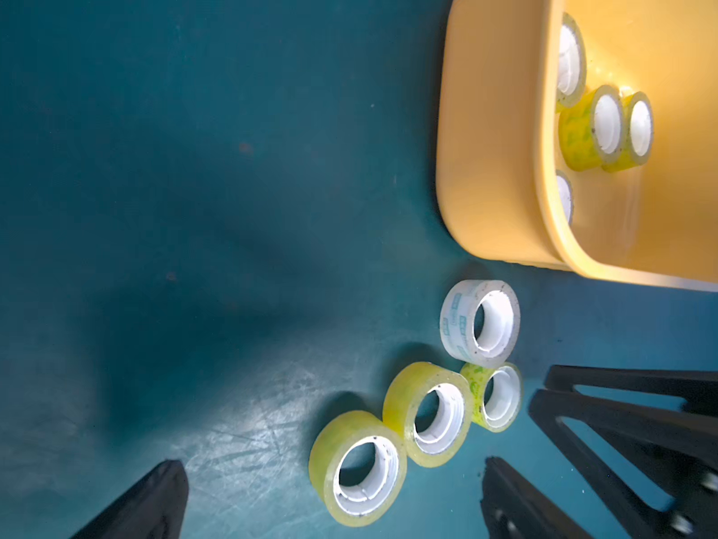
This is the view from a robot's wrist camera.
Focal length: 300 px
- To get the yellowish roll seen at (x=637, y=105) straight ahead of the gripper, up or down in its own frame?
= up
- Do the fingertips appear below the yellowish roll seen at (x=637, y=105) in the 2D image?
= yes
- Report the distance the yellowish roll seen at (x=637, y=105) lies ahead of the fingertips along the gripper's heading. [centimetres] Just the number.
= 17.6
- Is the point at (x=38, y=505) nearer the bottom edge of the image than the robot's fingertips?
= yes
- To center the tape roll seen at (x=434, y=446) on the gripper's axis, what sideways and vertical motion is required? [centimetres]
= 5.2 to the right, then 5.1 down
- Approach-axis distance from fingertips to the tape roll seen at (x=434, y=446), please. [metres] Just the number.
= 0.043
